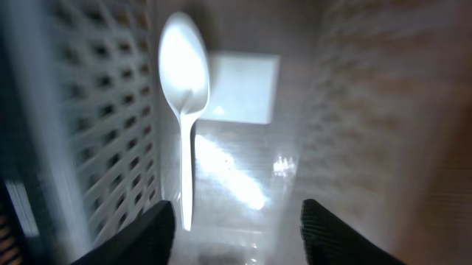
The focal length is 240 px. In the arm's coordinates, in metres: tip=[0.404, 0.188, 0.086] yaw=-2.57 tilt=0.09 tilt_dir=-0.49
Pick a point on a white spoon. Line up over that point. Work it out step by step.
White spoon: at (182, 51)
Spot straight below the gripper: (240, 134)
Offset right in the image: about -0.039 m
Offset up in the image: about 0.061 m
Image right, in the arm's axes = (cos(yaw), sin(yaw)) = (cos(-2.57), sin(-2.57)) = (-0.841, -0.541)
Image up, in the arm's axes = (-sin(yaw), cos(yaw)) = (0.541, -0.841)
Move = offset right * image right + offset up * image up = -0.039 * (-0.841, -0.541) + 0.061 * (0.541, -0.841) = (0.066, -0.030) m
Goal = tip + move = (0.404, 0.188) + (0.066, -0.030) = (0.470, 0.158) m
Length of the move = sqrt(0.066^2 + (-0.030)^2) = 0.072 m
Lined up before moving (within 0.02 m)? 0.072 >= 0.02, so no
